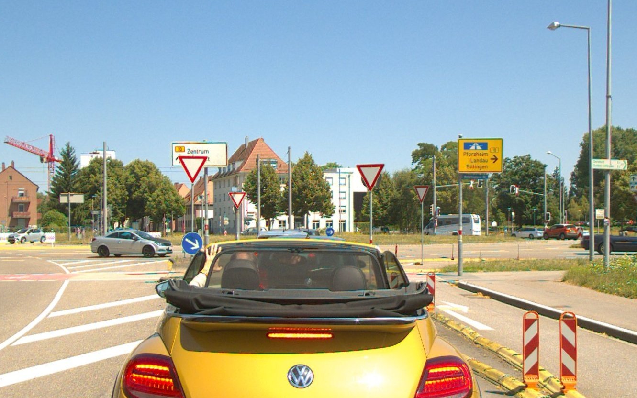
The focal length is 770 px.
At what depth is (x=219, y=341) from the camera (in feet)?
11.2

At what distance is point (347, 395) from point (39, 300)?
15.5 m

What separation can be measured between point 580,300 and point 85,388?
446 inches

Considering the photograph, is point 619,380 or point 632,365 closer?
point 619,380

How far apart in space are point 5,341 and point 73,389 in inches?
160

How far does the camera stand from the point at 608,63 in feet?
69.5

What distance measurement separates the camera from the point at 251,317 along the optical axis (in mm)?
3579

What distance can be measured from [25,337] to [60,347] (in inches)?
57.6

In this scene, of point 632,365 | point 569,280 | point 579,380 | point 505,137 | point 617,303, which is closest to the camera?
point 579,380

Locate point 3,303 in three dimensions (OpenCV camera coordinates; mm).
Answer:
(-6935, 2197, 16815)

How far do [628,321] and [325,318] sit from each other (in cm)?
998

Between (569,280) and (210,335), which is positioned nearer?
(210,335)

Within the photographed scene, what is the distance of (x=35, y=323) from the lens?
42.3 ft

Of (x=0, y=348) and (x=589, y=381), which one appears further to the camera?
(x=0, y=348)

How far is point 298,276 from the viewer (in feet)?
15.1

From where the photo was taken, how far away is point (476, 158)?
25.9m

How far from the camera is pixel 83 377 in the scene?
7.85m

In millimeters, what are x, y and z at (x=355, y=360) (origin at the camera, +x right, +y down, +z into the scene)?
(160, 672, 3352)

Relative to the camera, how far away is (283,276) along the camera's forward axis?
4590 millimetres

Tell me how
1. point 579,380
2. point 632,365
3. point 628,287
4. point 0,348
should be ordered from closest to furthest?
point 579,380, point 632,365, point 0,348, point 628,287

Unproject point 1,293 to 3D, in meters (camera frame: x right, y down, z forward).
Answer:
(-8.19, 2.33, 19.73)

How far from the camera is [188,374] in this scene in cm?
329

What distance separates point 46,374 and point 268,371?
561 cm
